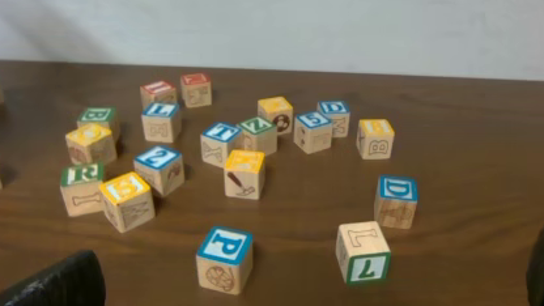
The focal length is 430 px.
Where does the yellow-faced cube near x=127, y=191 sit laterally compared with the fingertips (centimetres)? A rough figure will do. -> left: 14 centimetres
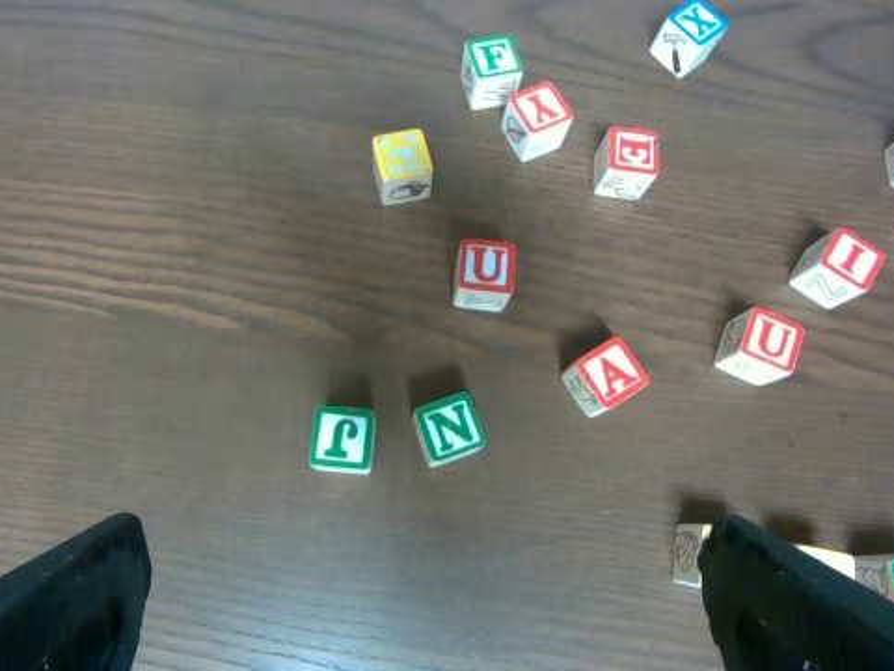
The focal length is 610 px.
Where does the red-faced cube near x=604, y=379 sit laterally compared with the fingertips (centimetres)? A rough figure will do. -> right: 10 centimetres
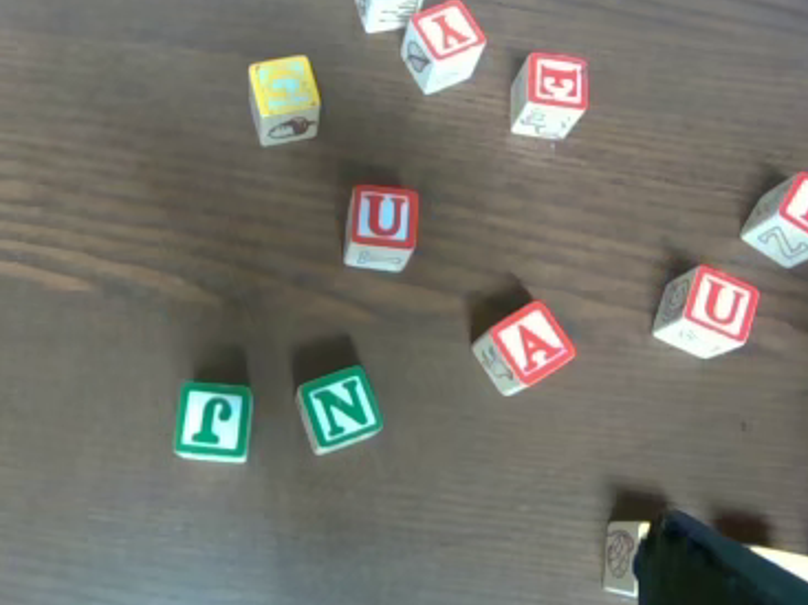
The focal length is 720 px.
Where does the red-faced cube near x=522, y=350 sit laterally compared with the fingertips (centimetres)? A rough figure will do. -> right: 10 centimetres
